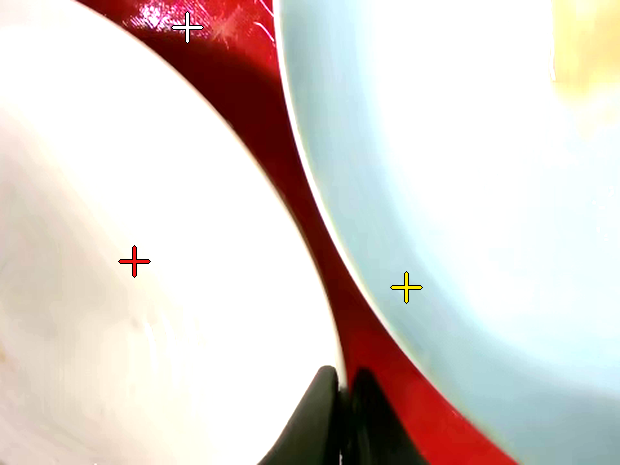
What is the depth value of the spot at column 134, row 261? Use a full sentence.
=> The distance between the lens and the spot at column 134, row 261 is 11.4 cm.
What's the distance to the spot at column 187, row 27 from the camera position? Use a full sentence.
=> The spot at column 187, row 27 sits 9.8 cm from the camera.
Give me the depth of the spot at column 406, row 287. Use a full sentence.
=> The camera sees the spot at column 406, row 287 at a depth of 8.7 cm.
